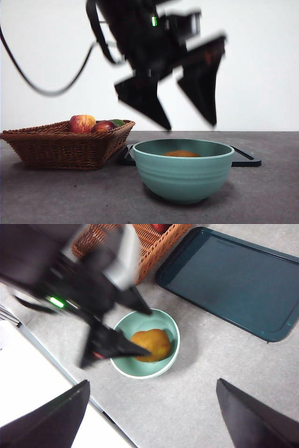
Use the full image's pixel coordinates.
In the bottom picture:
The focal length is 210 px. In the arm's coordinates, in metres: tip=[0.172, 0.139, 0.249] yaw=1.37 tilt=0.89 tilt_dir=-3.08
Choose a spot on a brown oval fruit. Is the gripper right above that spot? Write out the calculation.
Brown oval fruit: pixel (150, 345)
Where the gripper would land: (199, 422)
Error right in the image ≈ -0.059 m
Error up in the image ≈ 0.109 m
Image right, in the arm's axes = (cos(yaw), sin(yaw)) = (cos(1.37), sin(1.37)) = (0.199, 0.980)
Image up, in the arm's axes = (-sin(yaw), cos(yaw)) = (-0.980, 0.199)
Move = error right * image right + error up * image up = -0.059 * (0.199, 0.980) + 0.109 * (-0.980, 0.199) = (-0.119, -0.036) m
Goal = tip + move = (0.172, 0.139) + (-0.119, -0.036) = (0.053, 0.103) m
Distance to move = sqrt((-0.119)^2 + (-0.036)^2) = 0.124 m
Lined up (within 0.02 m)? 0.124 >= 0.02, so no
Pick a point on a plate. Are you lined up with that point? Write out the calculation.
Plate: pixel (234, 280)
Where the gripper would land: (199, 422)
Error right in the image ≈ 0.089 m
Error up in the image ≈ 0.242 m
Image right, in the arm's axes = (cos(yaw), sin(yaw)) = (cos(1.37), sin(1.37)) = (0.199, 0.980)
Image up, in the arm's axes = (-sin(yaw), cos(yaw)) = (-0.980, 0.199)
Move = error right * image right + error up * image up = 0.089 * (0.199, 0.980) + 0.242 * (-0.980, 0.199) = (-0.219, 0.135) m
Goal = tip + move = (0.172, 0.139) + (-0.219, 0.135) = (-0.047, 0.274) m
Distance to move = sqrt((-0.219)^2 + 0.135^2) = 0.257 m
Lined up (within 0.02 m)? 0.257 >= 0.02, so no
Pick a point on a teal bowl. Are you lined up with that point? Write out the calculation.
Teal bowl: pixel (122, 367)
Where the gripper would land: (199, 422)
Error right in the image ≈ -0.110 m
Error up in the image ≈ 0.082 m
Image right, in the arm's axes = (cos(yaw), sin(yaw)) = (cos(1.37), sin(1.37)) = (0.199, 0.980)
Image up, in the arm's axes = (-sin(yaw), cos(yaw)) = (-0.980, 0.199)
Move = error right * image right + error up * image up = -0.110 * (0.199, 0.980) + 0.082 * (-0.980, 0.199) = (-0.102, -0.091) m
Goal = tip + move = (0.172, 0.139) + (-0.102, -0.091) = (0.070, 0.048) m
Distance to move = sqrt((-0.102)^2 + (-0.091)^2) = 0.137 m
Lined up (within 0.02 m)? 0.137 >= 0.02, so no
